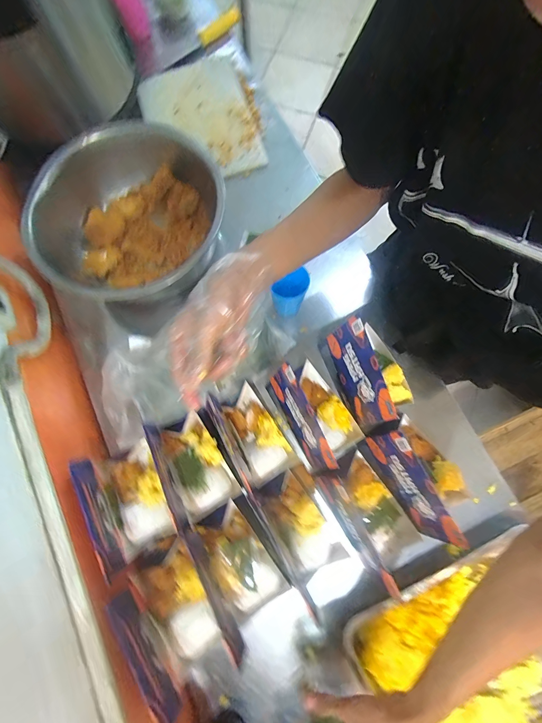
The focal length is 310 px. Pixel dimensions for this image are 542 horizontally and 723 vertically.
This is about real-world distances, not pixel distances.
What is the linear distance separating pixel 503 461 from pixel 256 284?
1.037m

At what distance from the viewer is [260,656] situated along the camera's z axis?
54.6cm

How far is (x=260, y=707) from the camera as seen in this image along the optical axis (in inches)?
20.06

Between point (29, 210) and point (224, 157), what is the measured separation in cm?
41.6

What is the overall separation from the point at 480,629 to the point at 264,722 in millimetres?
415

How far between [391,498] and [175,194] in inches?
29.71

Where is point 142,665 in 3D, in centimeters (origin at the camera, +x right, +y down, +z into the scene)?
(-17.4, 41.3, 41.7)

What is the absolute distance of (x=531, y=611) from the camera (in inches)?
11.88

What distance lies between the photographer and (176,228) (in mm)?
682

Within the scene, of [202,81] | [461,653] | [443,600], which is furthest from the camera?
[202,81]

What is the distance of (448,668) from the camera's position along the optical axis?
343 mm

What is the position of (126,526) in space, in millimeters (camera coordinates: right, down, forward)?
(-247, 281, 523)

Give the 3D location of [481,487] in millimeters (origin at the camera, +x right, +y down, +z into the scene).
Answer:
(398, 238, 579)

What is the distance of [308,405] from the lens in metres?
0.486

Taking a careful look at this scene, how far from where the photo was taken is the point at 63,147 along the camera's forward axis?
1.952 ft

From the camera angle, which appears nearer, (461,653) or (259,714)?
(461,653)

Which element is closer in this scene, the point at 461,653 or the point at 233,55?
the point at 461,653

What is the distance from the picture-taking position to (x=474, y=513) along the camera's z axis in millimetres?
569

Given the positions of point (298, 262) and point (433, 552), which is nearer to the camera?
point (298, 262)

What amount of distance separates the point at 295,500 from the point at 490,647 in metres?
0.292

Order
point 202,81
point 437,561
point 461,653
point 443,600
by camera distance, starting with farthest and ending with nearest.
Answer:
1. point 202,81
2. point 437,561
3. point 443,600
4. point 461,653

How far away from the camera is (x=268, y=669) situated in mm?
537

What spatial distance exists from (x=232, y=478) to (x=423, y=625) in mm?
382
